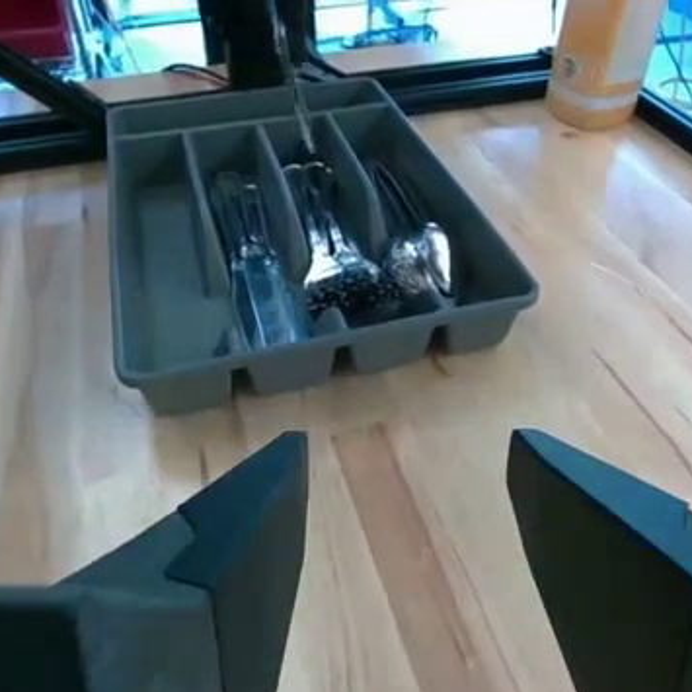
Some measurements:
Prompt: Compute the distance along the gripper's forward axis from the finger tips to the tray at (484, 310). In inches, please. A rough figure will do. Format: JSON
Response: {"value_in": 10}

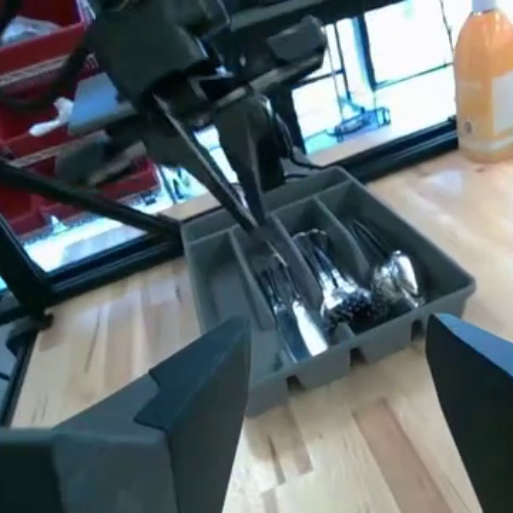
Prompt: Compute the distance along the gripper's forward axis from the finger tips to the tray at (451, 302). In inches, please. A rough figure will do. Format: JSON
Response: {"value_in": 10}

